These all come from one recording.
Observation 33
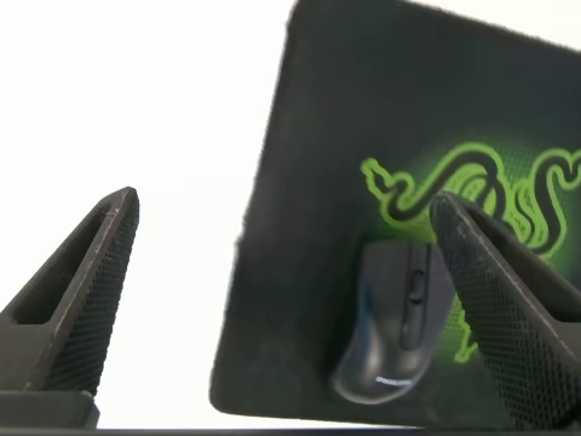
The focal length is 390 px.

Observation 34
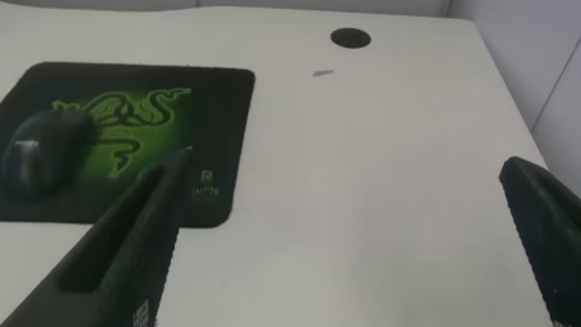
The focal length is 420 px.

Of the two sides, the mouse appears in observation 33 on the right.
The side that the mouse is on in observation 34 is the left.
